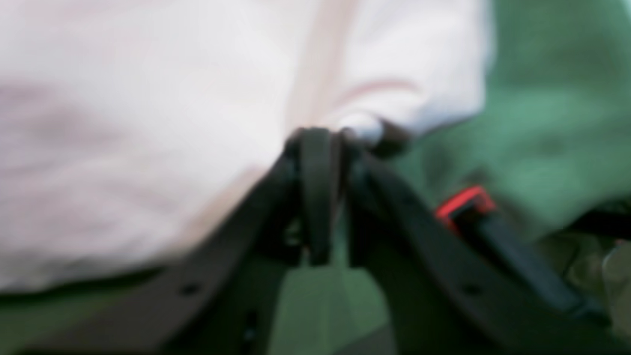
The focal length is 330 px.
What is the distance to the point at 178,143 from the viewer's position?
0.547 feet

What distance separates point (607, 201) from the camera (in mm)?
188

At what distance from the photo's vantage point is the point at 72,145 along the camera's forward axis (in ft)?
0.536

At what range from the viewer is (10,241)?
155mm

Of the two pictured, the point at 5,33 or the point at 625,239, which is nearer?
the point at 5,33

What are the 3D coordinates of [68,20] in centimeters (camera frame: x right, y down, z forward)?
(-12.2, -7.8, 16.9)

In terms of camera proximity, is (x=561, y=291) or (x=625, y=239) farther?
(x=625, y=239)

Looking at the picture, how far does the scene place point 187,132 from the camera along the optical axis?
0.168m

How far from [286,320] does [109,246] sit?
92mm

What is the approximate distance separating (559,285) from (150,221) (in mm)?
198

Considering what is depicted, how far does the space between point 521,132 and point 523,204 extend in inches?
1.65

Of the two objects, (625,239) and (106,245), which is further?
(625,239)

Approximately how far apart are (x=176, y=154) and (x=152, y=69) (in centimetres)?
4.5

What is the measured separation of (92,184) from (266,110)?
0.090 metres

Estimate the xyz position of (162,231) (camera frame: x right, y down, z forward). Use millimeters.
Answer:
(-73, 26, 162)

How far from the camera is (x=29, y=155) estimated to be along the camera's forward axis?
0.161 m

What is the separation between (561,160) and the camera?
18.5 cm

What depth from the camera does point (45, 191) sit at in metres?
0.161

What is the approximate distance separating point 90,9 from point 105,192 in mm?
92

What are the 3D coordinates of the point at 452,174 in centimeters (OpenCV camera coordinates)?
(7.9, -0.2, 18.4)

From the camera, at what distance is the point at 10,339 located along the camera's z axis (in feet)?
0.528
